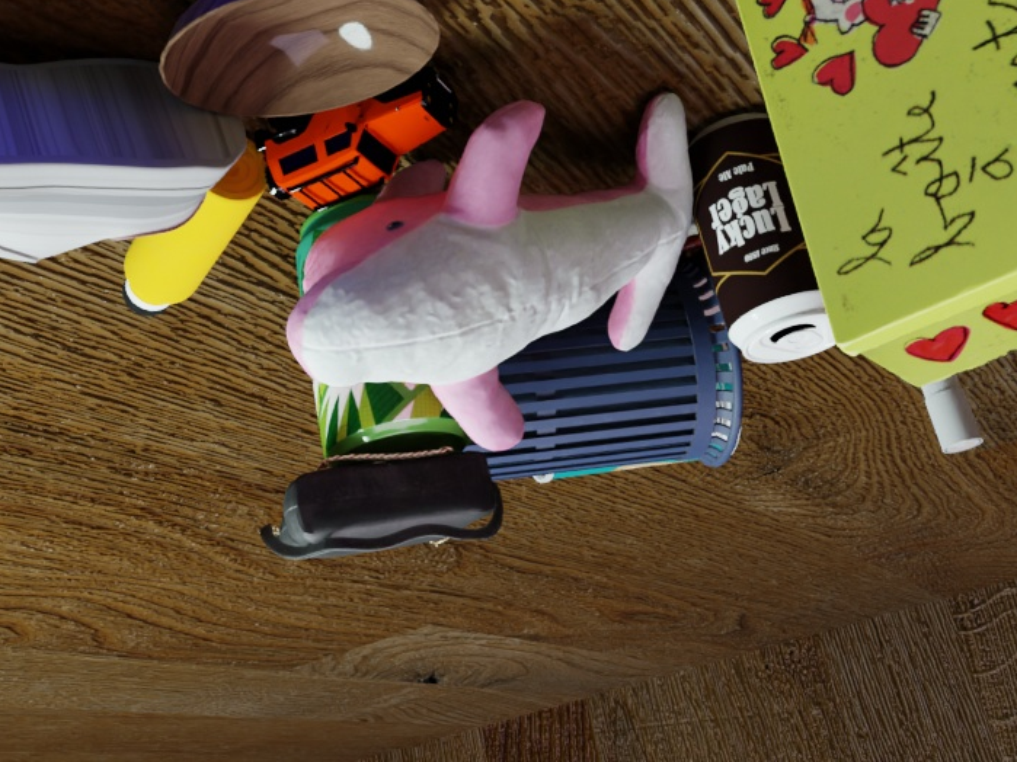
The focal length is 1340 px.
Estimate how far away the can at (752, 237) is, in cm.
74.7
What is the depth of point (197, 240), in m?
0.69
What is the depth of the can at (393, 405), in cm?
75.2
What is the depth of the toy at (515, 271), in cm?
69.5
